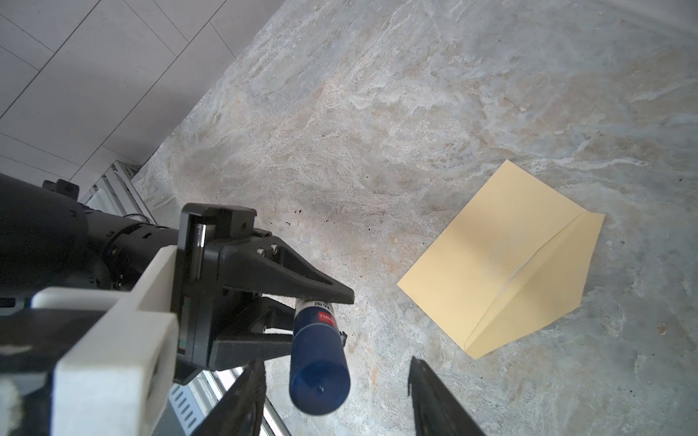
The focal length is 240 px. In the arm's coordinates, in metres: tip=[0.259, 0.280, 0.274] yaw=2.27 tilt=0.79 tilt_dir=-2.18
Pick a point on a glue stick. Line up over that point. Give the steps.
Glue stick: pixel (319, 370)
Going straight down, the gripper lands at: (335, 373)
Offset right in the picture ≈ -0.007 m
Offset up in the picture ≈ 0.002 m
Picture right, in the arm's axes = (cos(yaw), sin(yaw)) = (cos(2.27), sin(2.27)) = (-0.644, 0.765)
Picture up, in the arm's axes = (-sin(yaw), cos(yaw)) = (-0.765, -0.644)
Move = offset right × picture right + offset up × picture up = -0.007 × (-0.644, 0.765) + 0.002 × (-0.765, -0.644) = (0.003, -0.007) m
Goal = tip + move = (0.259, 0.280) + (0.003, -0.007) = (0.262, 0.273) m
Length of the move = √(0.003² + (-0.007)²) = 0.008 m
Lined up to begin with (within 0.02 m)? 0.008 < 0.02, so yes
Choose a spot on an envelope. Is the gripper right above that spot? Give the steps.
Envelope: pixel (491, 256)
Going straight down, the gripper lands at: (335, 373)
Offset right in the picture ≈ 0.144 m
Offset up in the picture ≈ 0.086 m
Picture right, in the arm's axes = (cos(yaw), sin(yaw)) = (cos(2.27), sin(2.27)) = (-0.644, 0.765)
Picture up, in the arm's axes = (-sin(yaw), cos(yaw)) = (-0.765, -0.644)
Move = offset right × picture right + offset up × picture up = 0.144 × (-0.644, 0.765) + 0.086 × (-0.765, -0.644) = (-0.159, 0.055) m
Goal = tip + move = (0.259, 0.280) + (-0.159, 0.055) = (0.100, 0.335) m
Length of the move = √((-0.159)² + 0.055²) = 0.168 m
Lined up (within 0.02 m)? 0.168 ≥ 0.02, so no
